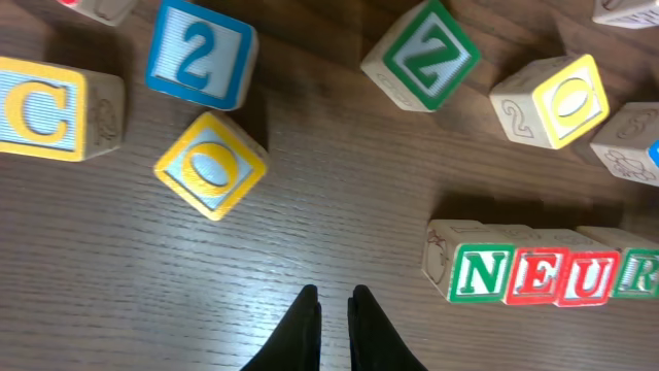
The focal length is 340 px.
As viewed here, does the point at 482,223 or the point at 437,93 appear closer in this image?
the point at 437,93

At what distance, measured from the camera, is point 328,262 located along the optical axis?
171mm

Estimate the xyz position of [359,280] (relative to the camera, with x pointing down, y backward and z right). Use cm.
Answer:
(5.0, -17.7, 1.5)

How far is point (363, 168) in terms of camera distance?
16.1 centimetres

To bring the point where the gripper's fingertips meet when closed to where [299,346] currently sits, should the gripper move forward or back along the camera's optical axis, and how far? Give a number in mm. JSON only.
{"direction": "back", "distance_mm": 33}

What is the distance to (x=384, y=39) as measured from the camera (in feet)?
0.452

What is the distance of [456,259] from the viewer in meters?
0.149

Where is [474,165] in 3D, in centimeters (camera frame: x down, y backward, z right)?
(-1.1, -17.1, 7.3)

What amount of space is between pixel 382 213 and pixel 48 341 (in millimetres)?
170

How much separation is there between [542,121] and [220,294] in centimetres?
16.6

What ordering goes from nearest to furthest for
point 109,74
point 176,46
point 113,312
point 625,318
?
point 176,46 → point 109,74 → point 113,312 → point 625,318

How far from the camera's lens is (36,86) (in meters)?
0.104

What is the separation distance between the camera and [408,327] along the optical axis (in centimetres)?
19.1

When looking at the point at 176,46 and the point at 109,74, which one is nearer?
the point at 176,46

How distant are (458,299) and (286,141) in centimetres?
10.7

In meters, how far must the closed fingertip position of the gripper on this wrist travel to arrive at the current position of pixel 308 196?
0.072

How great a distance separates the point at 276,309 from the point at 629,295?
0.606 ft

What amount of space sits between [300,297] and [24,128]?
0.104m

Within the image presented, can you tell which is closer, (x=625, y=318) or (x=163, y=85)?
(x=163, y=85)

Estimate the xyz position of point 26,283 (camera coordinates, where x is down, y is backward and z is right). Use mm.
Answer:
(44, -148, -136)

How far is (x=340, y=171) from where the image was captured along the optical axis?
0.160 meters

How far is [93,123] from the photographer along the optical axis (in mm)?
114

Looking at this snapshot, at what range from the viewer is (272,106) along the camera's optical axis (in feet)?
0.482

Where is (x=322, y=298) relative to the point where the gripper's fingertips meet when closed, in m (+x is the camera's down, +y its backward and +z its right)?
(0.025, -0.081, -0.004)

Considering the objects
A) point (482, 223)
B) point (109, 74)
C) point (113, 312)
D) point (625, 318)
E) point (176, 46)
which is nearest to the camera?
point (176, 46)

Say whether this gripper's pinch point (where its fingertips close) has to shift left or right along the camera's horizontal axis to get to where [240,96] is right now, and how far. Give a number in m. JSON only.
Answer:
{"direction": "left", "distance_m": 0.031}

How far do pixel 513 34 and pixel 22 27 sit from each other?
205 millimetres
